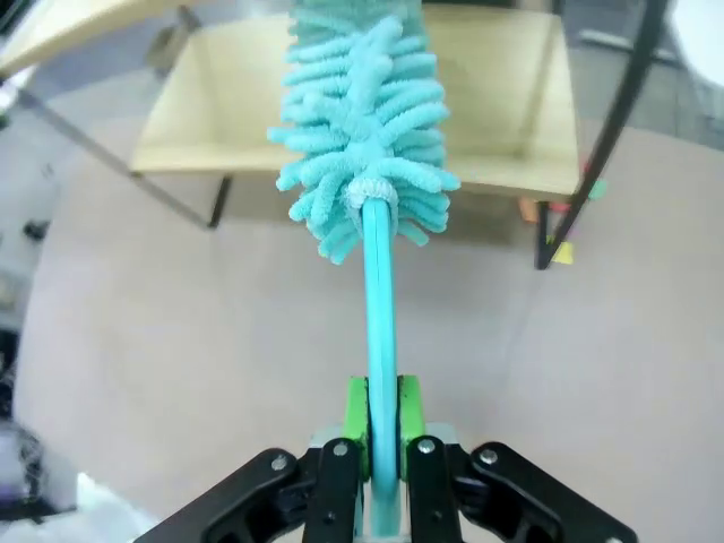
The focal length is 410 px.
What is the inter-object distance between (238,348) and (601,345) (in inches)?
15.66

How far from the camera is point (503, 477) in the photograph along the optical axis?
0.290 feet

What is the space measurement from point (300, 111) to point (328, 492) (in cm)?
13.5

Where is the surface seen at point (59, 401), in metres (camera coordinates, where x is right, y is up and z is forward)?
(-0.513, -0.209, 0.582)

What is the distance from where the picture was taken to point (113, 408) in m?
0.529

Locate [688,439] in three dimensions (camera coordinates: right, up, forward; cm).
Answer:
(33.3, -15.4, 28.4)

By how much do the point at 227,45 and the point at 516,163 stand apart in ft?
1.070

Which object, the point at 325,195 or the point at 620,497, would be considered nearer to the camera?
the point at 325,195

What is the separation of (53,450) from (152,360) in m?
0.332

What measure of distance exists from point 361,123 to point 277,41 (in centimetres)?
29.0

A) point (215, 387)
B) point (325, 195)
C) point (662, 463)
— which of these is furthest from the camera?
point (215, 387)

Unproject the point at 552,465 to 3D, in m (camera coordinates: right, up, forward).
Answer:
(0.192, -0.173, 0.332)

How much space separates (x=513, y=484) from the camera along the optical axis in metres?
0.086

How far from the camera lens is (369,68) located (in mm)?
143

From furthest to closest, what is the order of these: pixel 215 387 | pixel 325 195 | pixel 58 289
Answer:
pixel 58 289
pixel 215 387
pixel 325 195

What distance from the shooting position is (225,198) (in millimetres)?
540

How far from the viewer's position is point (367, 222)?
0.462 ft

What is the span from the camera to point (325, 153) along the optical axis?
0.153 metres

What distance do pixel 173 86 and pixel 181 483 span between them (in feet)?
1.577

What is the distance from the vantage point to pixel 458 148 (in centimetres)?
27.1

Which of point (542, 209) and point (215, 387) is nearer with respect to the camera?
point (542, 209)

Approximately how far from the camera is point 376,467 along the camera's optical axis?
0.117m

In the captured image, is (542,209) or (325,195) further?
(542,209)
